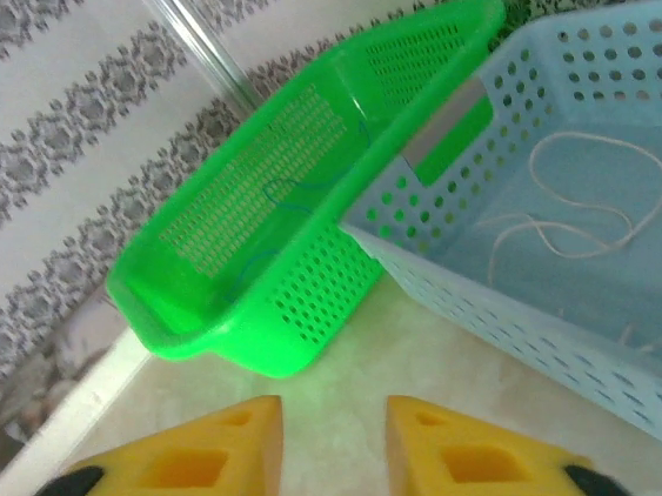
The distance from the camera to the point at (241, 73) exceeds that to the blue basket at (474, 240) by 38.4 centimetres.
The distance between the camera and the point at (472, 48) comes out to 31.7 centimetres.
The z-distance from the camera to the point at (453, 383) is 26.1 centimetres.
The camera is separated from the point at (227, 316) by 25.4 centimetres.
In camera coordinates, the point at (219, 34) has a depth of 66.8 centimetres.
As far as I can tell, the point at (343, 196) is 28.2 centimetres from the camera.
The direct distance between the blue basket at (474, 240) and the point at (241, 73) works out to 52.2 centimetres.
